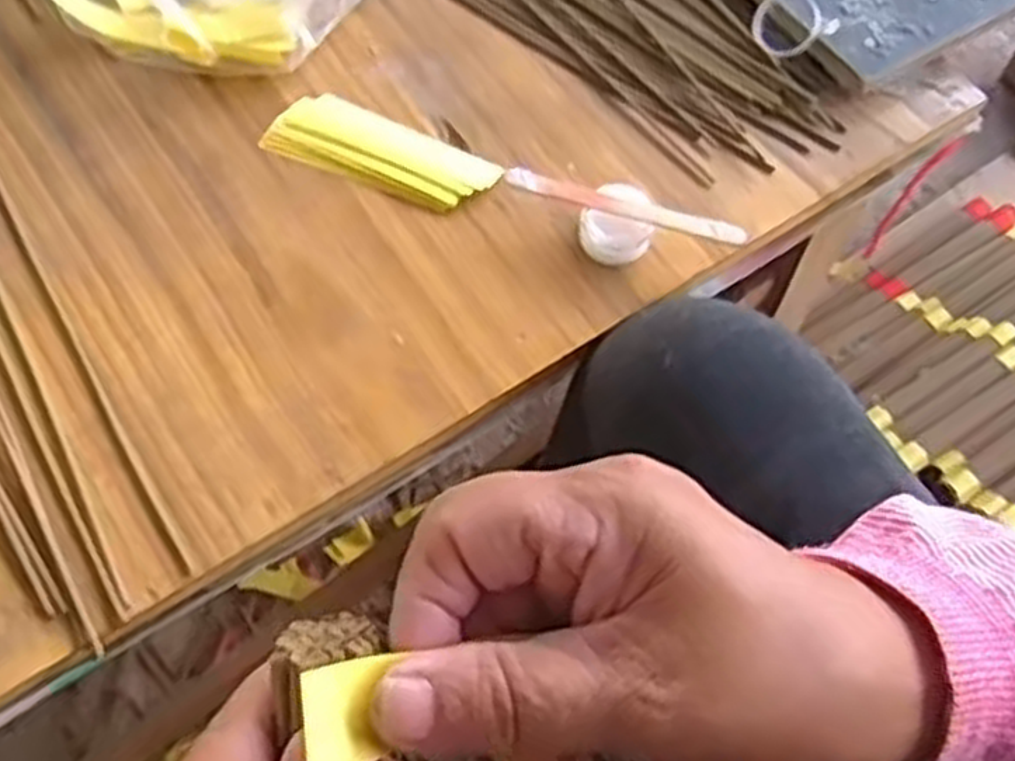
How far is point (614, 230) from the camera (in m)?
0.527
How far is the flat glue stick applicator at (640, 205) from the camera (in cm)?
52.5
